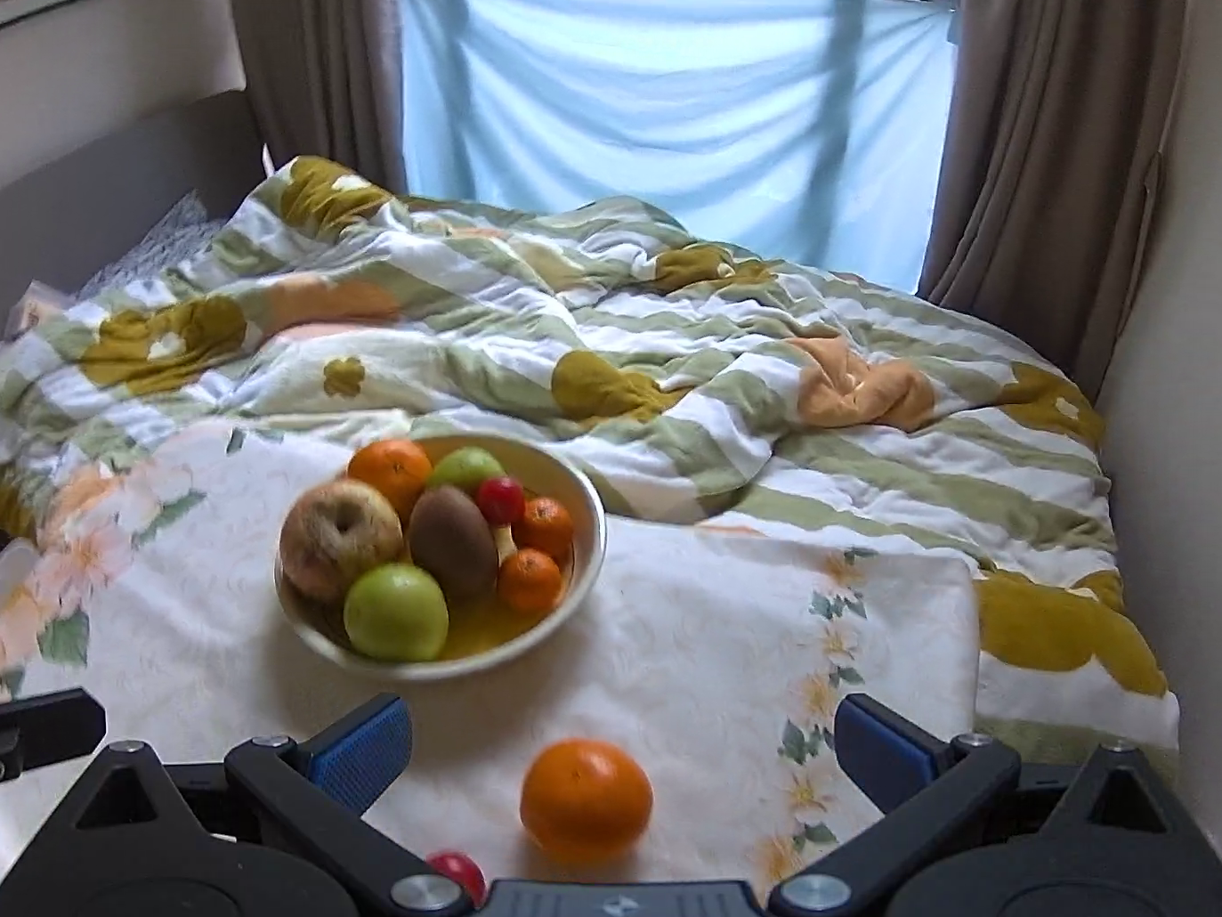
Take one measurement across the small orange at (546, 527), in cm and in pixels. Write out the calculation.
True span ≈ 3.2 cm
Endpoints: (522, 516), (573, 539)
Span in pixels = √((573 - 522)² + (539 - 516)²) = 56 px
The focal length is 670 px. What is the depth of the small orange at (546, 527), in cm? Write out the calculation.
Distance = focal length × true span / span in pixels = 670 × 3.2 / 56 = 38.3 cm
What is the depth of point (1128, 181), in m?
0.795
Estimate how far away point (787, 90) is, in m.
1.141
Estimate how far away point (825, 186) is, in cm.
126.3
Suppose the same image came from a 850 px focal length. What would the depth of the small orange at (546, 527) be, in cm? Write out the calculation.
Distance = focal length × true span / span in pixels = 850 × 3.2 / 56 = 48.6 cm
